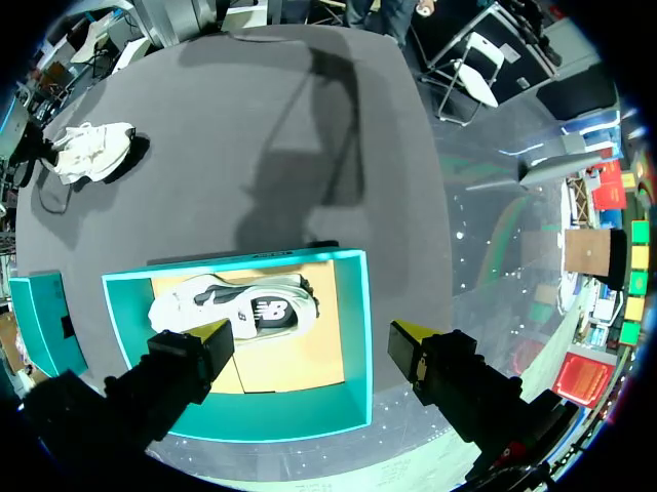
Which sits further from the lens, point (460,280) or point (182,230)?
1: point (182,230)
2: point (460,280)
2
Who is nearer to the camera, point (226,179) or point (459,277)?
1: point (226,179)
2: point (459,277)
1
Please determine how far apart point (182,230) and point (308,158) are.
1: 26.9 cm
2: 56.4 cm
1
Next: point (308,158) or point (426,107), which is closer to the camera?
1: point (308,158)
2: point (426,107)
1
Tell me how far into the scene point (374,149) sits, measured from the camera.
1: 19.1 cm
2: 40.3 cm
2
What's the distance between point (426,107) and point (459,277)?
1: 133.5 cm
2: 62.1 cm
3: 287.2 cm
4: 617.6 cm
1
